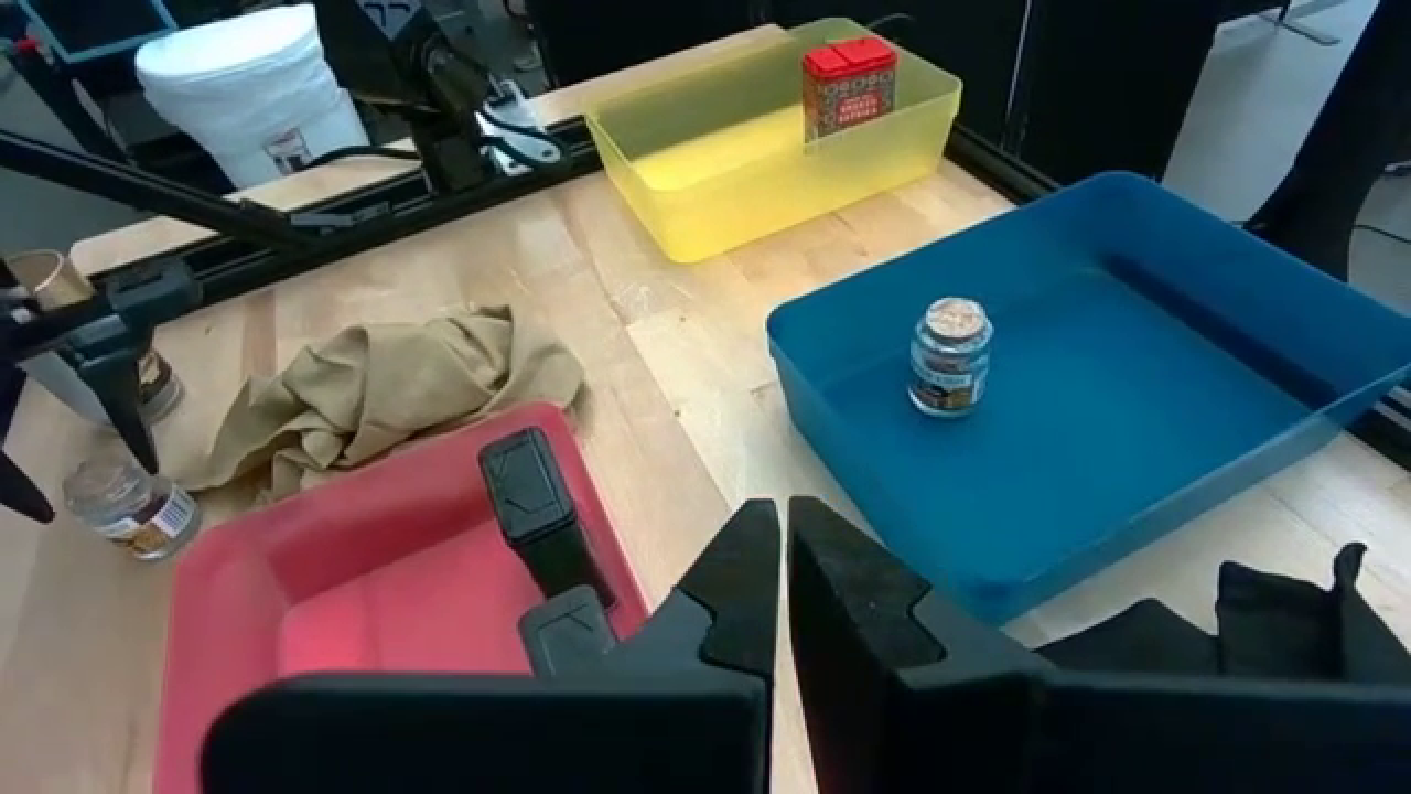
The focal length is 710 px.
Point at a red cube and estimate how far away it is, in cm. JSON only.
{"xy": [849, 67], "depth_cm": 52.7}
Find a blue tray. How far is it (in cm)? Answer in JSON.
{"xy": [1193, 356], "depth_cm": 40.5}
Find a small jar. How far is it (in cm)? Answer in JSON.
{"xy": [953, 334], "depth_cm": 35.8}
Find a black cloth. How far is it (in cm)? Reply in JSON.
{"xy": [1306, 631], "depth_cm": 25.4}
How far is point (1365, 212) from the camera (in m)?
1.652
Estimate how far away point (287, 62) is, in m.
1.710
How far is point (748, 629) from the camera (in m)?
0.064
